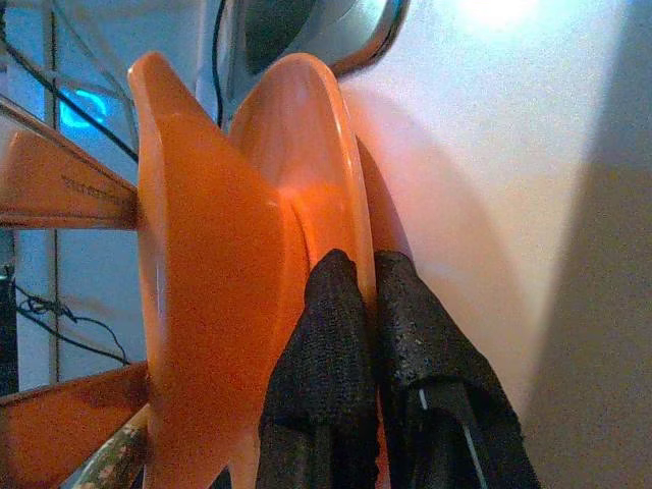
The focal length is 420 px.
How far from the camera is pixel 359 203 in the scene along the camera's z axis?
3.78 inches

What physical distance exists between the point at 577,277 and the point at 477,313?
0.066ft

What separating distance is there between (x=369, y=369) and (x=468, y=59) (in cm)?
7.2

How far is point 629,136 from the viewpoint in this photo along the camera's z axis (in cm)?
7.4

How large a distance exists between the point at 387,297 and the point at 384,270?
0.046 feet

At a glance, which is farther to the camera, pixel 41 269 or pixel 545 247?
pixel 41 269

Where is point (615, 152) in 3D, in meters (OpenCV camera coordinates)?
(0.052, -0.017, 0.074)

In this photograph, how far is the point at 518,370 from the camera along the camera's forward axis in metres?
0.084

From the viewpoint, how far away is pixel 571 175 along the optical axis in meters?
0.077

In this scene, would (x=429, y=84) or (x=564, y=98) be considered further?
(x=429, y=84)

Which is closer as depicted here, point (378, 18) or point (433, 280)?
point (433, 280)

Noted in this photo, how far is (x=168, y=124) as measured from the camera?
0.371 ft

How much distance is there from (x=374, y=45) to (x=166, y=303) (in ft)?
0.317

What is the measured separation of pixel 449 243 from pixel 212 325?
0.062 m

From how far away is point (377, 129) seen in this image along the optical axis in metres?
0.123

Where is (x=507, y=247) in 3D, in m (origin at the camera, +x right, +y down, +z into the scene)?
(0.036, 0.000, 0.084)

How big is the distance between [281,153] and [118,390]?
0.108 metres

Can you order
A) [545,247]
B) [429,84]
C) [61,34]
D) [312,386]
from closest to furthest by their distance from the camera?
[312,386], [545,247], [429,84], [61,34]

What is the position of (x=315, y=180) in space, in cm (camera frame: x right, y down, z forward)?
(-0.6, -2.3, 14.2)

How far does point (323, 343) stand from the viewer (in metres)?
0.065

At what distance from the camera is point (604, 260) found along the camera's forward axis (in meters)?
0.077

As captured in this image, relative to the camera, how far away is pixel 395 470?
61 millimetres

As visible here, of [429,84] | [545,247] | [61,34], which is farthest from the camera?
[61,34]
